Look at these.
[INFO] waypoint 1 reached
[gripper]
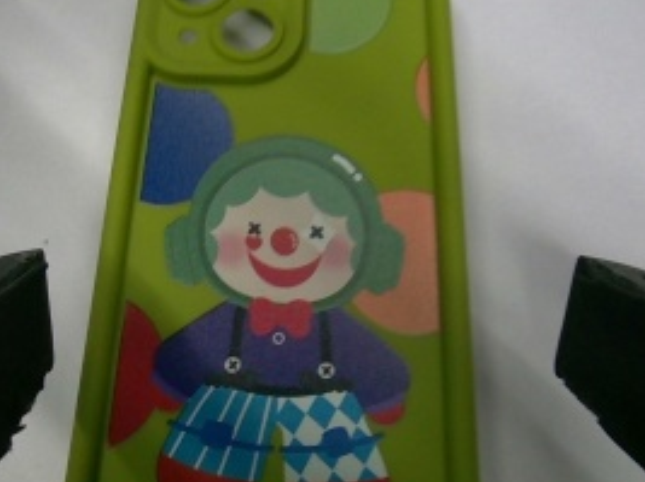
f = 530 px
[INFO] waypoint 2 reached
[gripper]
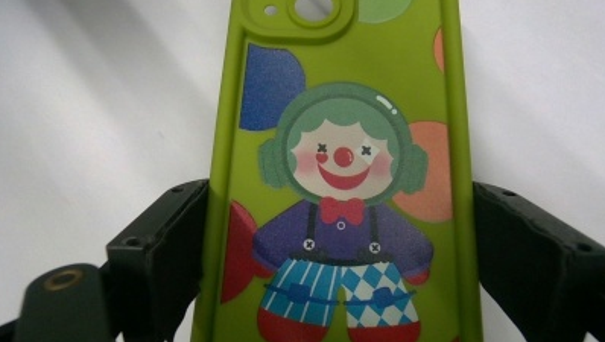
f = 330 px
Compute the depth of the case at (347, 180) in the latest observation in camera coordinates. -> 84 millimetres
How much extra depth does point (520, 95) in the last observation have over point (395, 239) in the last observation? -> 52 millimetres
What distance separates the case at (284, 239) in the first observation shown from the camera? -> 110 millimetres
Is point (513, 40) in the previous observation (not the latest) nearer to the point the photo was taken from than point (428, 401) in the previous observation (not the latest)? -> nope
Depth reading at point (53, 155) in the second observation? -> 133 millimetres
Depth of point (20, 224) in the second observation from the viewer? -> 127 millimetres
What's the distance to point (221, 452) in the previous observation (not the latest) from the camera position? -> 97 millimetres
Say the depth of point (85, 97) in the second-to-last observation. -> 127 millimetres
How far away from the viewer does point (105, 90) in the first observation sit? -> 128 millimetres
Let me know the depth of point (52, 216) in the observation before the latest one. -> 118 millimetres
